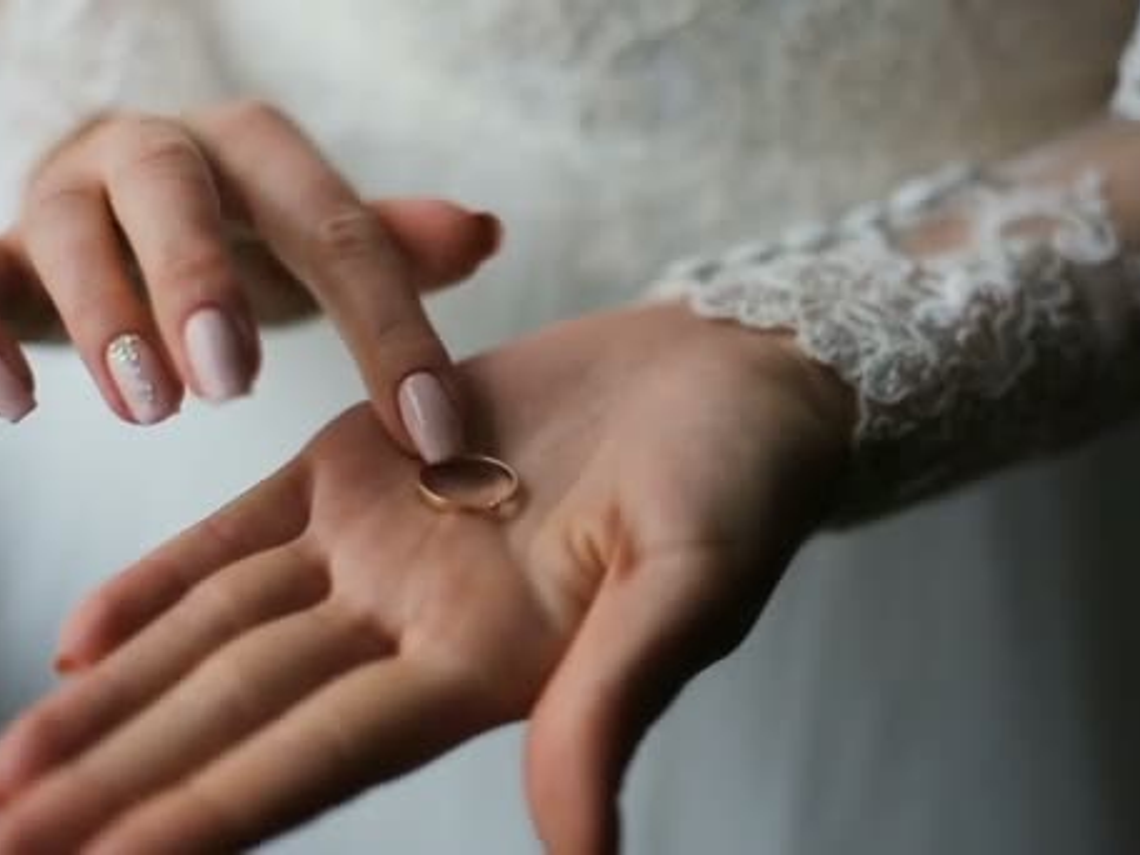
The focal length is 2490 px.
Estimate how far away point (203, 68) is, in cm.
61.5
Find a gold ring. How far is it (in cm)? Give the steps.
Pixel: (468, 483)
Edge pixels: (418, 486), (521, 483)
Size in pixels = sqrt((521 - 418)**2 + (486 - 483)**2) = 103 px
Real size ~ 1.9 cm
Distance from the camera = focal length * real size / size in pixels = 2490 * 1.9 / 103 = 45.9 cm
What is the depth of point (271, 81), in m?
0.633
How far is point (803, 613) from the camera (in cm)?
57.8
